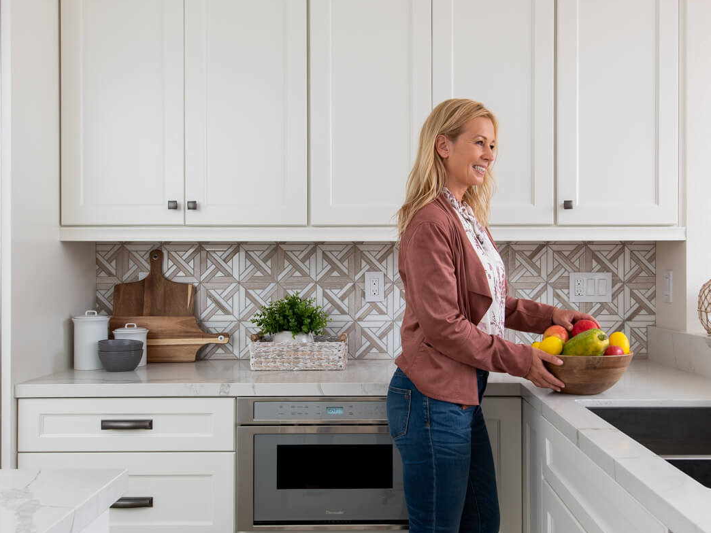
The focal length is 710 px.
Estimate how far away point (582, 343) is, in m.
1.85
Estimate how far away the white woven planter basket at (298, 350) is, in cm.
245.1
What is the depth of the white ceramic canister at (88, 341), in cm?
248.2
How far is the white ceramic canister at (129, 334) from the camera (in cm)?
252.9
